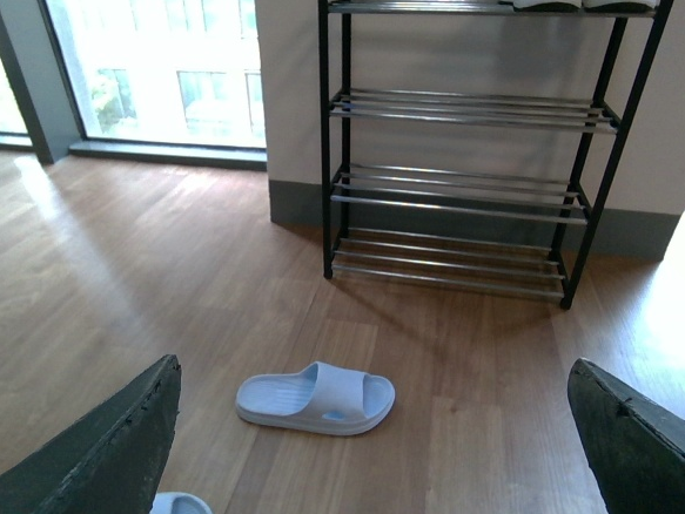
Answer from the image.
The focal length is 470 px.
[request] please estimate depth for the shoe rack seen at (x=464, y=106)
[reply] I'd say 968 mm.
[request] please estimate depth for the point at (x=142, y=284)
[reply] I'd say 997 mm.
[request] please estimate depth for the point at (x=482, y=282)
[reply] I'd say 1012 mm.
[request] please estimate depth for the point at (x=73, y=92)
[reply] I'd say 1638 mm.
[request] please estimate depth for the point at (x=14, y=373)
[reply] I'd say 782 mm.
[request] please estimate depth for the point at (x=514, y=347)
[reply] I'd say 840 mm.
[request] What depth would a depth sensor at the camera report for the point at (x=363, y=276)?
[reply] 1034 mm.
